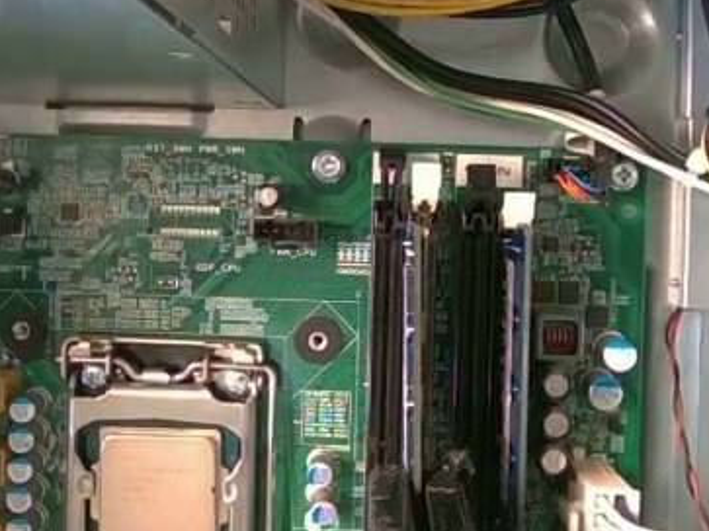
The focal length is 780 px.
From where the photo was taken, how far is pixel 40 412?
0.642 ft

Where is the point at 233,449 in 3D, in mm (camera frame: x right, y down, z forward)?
(-29, 45, 194)

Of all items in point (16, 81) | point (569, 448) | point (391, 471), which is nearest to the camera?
point (391, 471)

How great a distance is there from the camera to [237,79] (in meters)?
0.148

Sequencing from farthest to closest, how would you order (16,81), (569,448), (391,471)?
(569,448)
(16,81)
(391,471)

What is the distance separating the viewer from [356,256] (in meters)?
0.193

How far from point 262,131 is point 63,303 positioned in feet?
0.216

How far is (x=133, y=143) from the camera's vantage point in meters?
0.193

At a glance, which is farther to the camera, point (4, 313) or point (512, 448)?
point (4, 313)

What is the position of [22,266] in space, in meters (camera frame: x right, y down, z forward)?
(-0.083, 0.000, 0.196)

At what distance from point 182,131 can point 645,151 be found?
0.113 metres

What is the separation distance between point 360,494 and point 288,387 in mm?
31

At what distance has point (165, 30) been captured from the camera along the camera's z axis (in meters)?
0.103

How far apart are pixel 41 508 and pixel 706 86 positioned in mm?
197

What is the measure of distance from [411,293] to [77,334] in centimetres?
8.5

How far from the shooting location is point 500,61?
195 millimetres

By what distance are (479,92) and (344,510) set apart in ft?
0.352

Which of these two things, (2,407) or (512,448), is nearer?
(512,448)

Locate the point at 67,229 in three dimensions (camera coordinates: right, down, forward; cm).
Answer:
(-7.2, -0.9, 19.5)

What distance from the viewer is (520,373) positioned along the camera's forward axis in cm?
16.8

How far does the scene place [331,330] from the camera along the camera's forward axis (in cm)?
19.4

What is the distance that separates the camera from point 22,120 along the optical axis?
0.649 feet

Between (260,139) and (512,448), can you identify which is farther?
(260,139)
